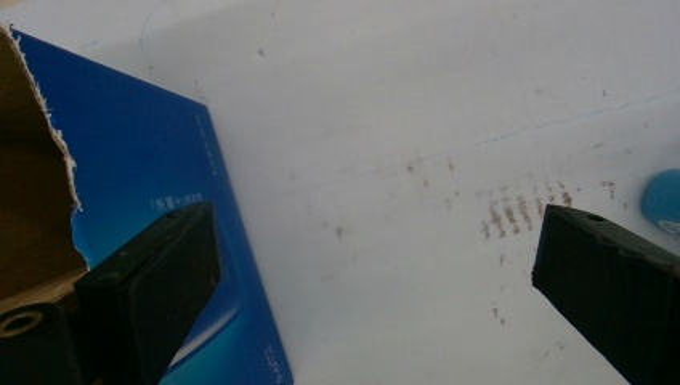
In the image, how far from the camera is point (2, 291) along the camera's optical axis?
0.614ft

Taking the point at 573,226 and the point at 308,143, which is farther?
the point at 308,143

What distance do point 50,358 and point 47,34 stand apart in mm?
343

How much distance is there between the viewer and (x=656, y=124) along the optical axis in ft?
0.855

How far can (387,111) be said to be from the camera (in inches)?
10.75

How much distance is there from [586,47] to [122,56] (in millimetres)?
362

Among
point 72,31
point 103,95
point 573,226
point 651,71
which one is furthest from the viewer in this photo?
point 72,31

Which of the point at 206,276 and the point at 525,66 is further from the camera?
the point at 525,66

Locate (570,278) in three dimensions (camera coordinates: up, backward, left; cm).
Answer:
(-2.1, -8.4, -5.6)

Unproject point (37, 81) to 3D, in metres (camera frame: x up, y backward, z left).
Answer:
(0.041, -0.126, 0.111)

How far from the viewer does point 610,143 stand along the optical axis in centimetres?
26.4

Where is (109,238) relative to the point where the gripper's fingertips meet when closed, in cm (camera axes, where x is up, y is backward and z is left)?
(-1.1, -2.7, 10.3)

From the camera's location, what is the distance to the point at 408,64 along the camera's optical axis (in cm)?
26.9

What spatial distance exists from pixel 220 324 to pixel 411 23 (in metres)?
0.251

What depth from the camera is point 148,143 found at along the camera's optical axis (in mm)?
185

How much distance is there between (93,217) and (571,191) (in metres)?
0.308

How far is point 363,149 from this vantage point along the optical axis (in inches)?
10.91

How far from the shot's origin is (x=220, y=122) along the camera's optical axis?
282 millimetres

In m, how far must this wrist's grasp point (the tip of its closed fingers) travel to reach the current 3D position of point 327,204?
0.171

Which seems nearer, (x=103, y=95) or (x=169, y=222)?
(x=169, y=222)

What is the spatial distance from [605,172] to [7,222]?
40.3cm

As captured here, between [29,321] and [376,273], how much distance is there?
0.820 ft

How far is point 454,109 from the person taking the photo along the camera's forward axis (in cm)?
26.9

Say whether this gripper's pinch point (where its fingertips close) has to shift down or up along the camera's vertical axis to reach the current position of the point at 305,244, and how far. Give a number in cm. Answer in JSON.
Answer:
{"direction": "down", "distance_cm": 3.5}

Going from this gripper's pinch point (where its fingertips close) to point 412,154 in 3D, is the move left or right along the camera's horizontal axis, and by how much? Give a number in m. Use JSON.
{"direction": "right", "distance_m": 0.048}

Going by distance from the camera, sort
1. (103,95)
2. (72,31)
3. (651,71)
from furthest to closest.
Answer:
(72,31) > (651,71) > (103,95)

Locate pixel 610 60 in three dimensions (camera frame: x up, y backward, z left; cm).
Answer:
(9.9, -25.8, -20.2)
